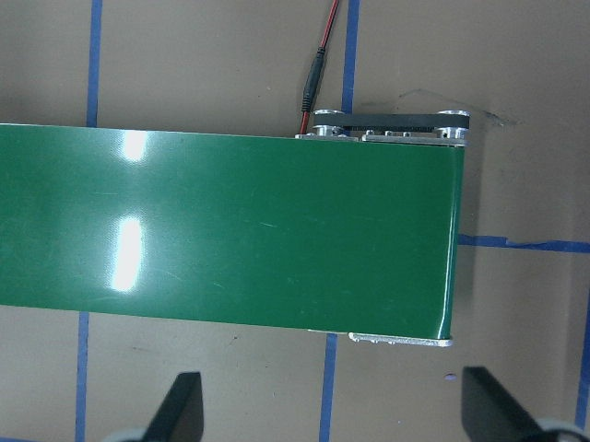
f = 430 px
<question>What is the depth value of the surface at x=521, y=351, in cm?</question>
<answer>40.0</answer>
<question>The surface at x=366, y=426 nearer to the lens than the surface at x=416, y=136? True or false?</question>
<answer>false</answer>
<question>How far is the surface at x=521, y=351 located from the surface at x=281, y=384, in cm?</question>
<answer>22.9</answer>
